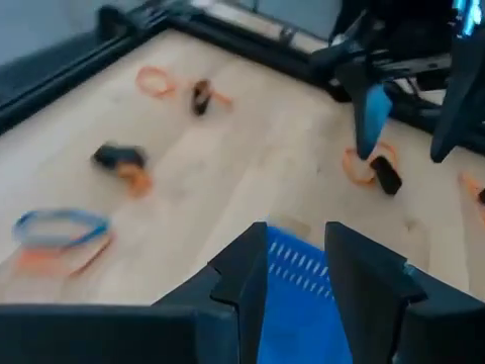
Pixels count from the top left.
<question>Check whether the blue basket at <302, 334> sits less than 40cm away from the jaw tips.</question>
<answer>yes</answer>
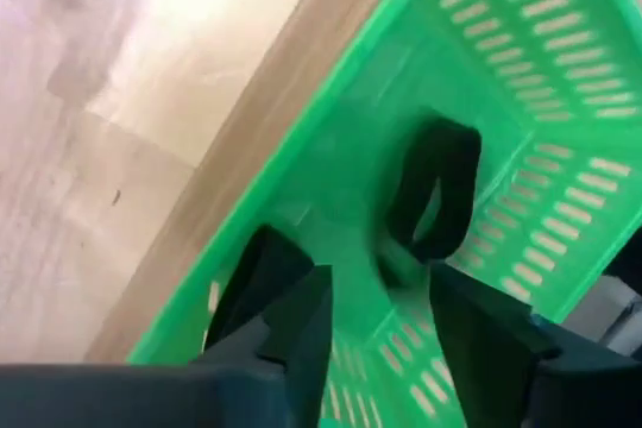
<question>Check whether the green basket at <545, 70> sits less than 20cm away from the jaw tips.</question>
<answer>yes</answer>
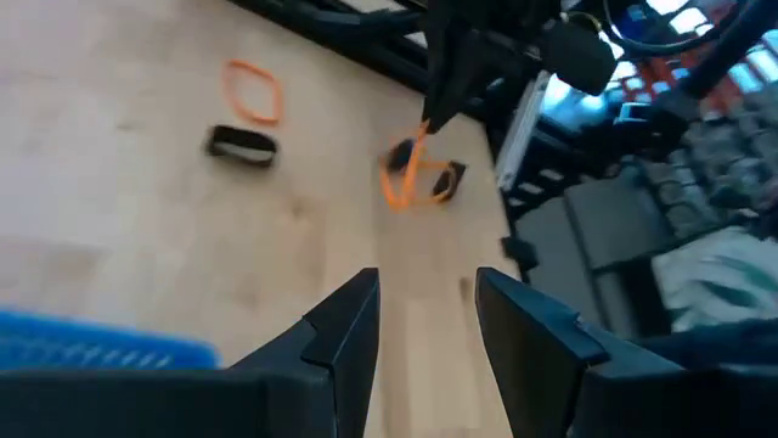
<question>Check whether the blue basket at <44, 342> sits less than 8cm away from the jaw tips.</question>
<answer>no</answer>
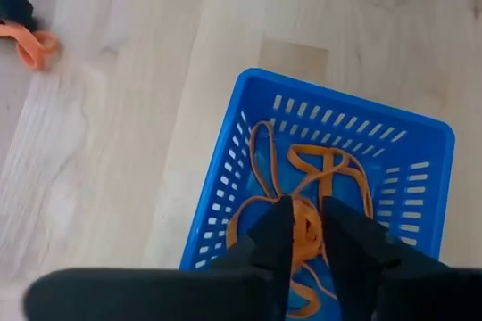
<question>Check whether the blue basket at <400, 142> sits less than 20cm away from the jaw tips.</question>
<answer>yes</answer>
